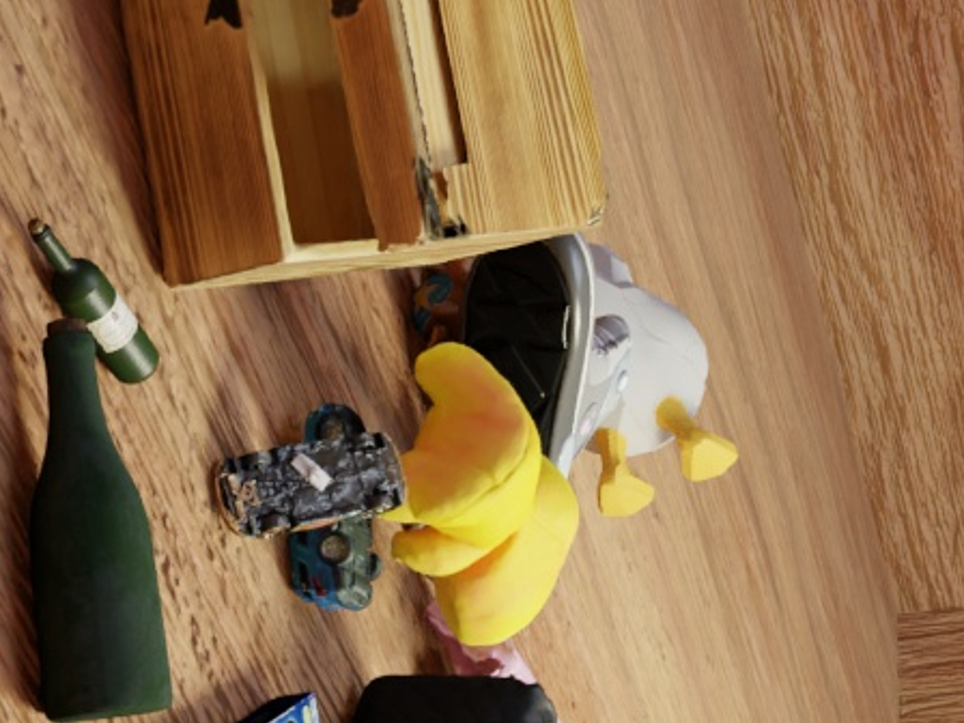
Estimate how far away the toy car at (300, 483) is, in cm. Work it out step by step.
Edge pixels: (221, 503), (401, 466)
Physical size ≈ 10.0 cm
Size in the image = √((401 - 221)² + (503 - 466)²) = 184 px
Focal length ≈ 1970 px
Depth = focal length · physical size / size in the image = 1970 · 10.0 / 184 = 107.1 cm
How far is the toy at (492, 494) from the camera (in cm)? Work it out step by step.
Edge pixels: (416, 358), (551, 595)
Physical size ≈ 16.1 cm
Size in the image = √((551 - 416)² + (595 - 358)²) = 273 px
Depth = focal length · physical size / size in the image = 1970 · 16.1 / 273 = 116.2 cm
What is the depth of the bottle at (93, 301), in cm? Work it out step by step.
Edge pixels: (29, 221), (147, 378)
Physical size ≈ 9.1 cm
Size in the image = √((147 - 29)² + (378 - 221)²) = 196 px
Depth = focal length · physical size / size in the image = 1970 · 9.1 / 196 = 91.5 cm
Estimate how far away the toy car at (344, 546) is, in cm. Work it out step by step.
Edge pixels: (322, 404), (338, 610)
Physical size ≈ 11.8 cm
Size in the image = √((338 - 322)² + (610 - 404)²) = 207 px
Depth = focal length · physical size / size in the image = 1970 · 11.8 / 207 = 112.3 cm
